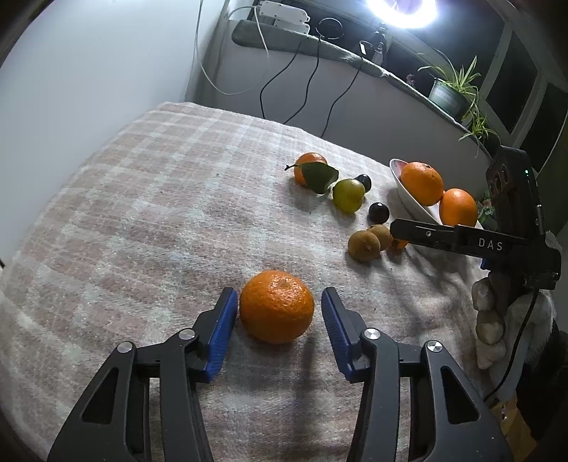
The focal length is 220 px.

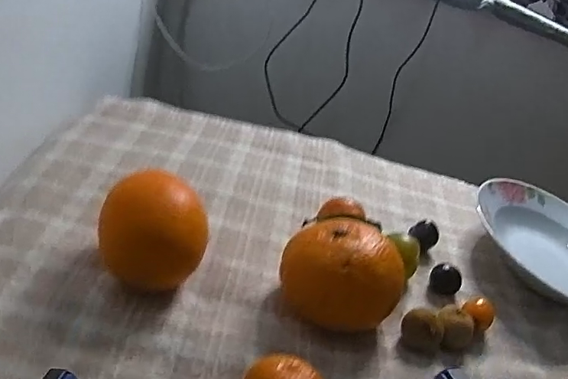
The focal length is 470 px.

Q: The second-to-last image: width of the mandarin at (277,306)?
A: 39 millimetres.
